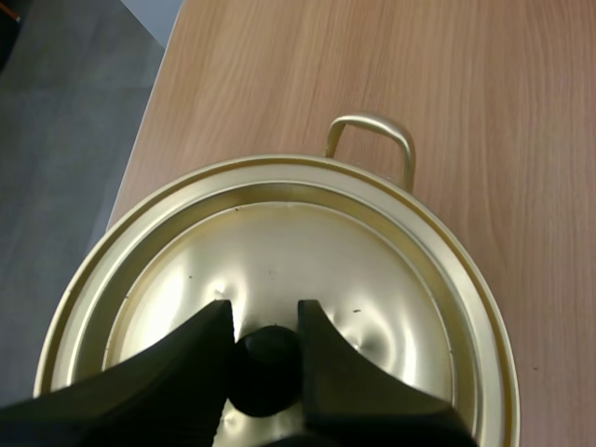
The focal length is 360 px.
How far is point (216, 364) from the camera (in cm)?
10.4
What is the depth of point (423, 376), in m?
0.130
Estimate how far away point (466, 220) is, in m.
0.251
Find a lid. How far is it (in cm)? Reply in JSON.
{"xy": [264, 233], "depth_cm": 15.0}
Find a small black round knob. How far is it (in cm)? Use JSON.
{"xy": [265, 368], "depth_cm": 11.2}
